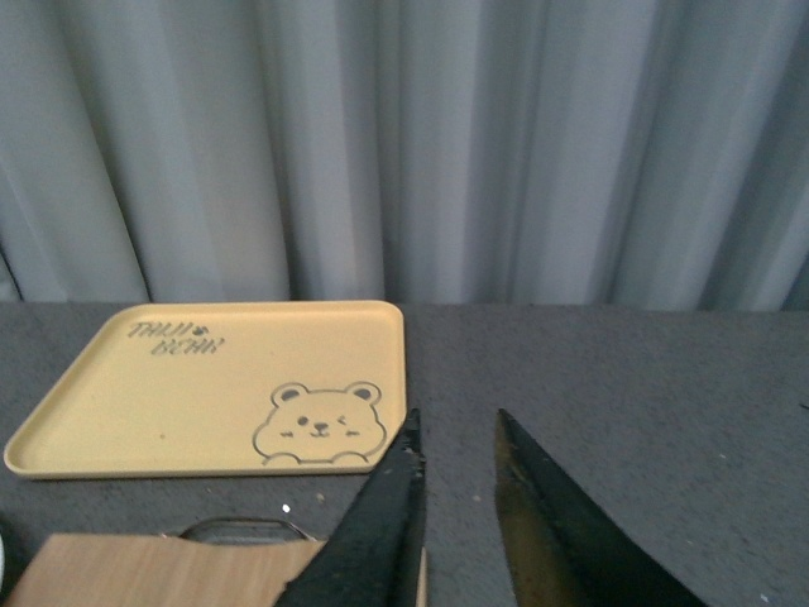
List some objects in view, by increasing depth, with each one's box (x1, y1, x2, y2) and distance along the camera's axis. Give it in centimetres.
- yellow bear tray: [5, 301, 406, 478]; 46.3 cm
- gray curtain: [0, 0, 809, 310]; 51.3 cm

